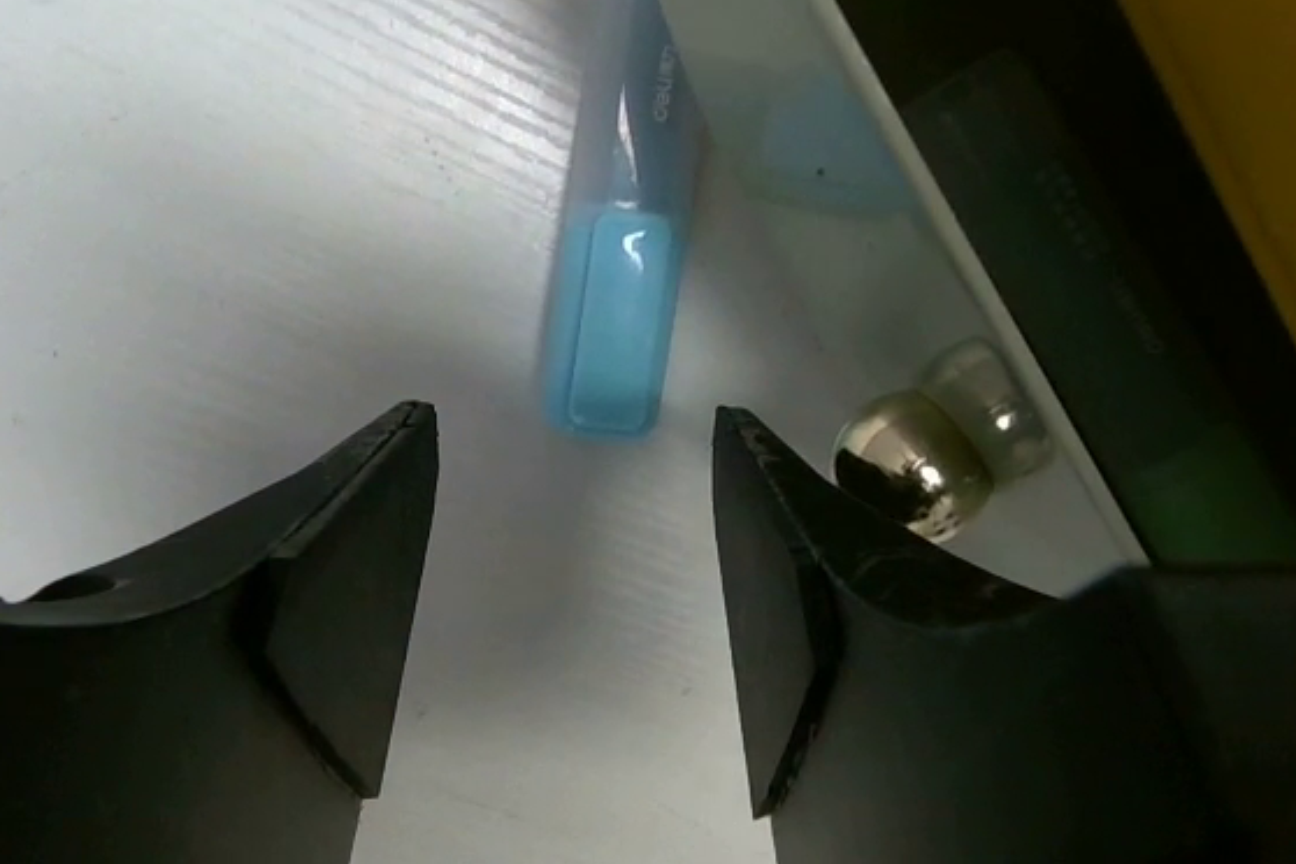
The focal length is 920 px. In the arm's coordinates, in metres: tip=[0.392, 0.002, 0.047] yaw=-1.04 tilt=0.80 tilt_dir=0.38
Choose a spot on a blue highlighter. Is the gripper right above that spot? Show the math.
Blue highlighter: at (637, 135)
Spot straight below the gripper: (554, 398)
Gap right in the image ≈ 0.016 m
Gap up in the image ≈ 0.049 m
Image right, in the arm's axes = (cos(yaw), sin(yaw)) = (cos(-1.04), sin(-1.04)) = (0.506, -0.862)
Image up, in the arm's axes = (-sin(yaw), cos(yaw)) = (0.862, 0.506)
Move = gap right * image right + gap up * image up = 0.016 * (0.506, -0.862) + 0.049 * (0.862, 0.506) = (0.050, 0.011) m
Goal = tip + move = (0.392, 0.002) + (0.050, 0.011) = (0.442, 0.013) m
Length of the move = sqrt(0.050^2 + 0.011^2) = 0.051 m
Lined up (within 0.02 m)? 0.051 >= 0.02, so no
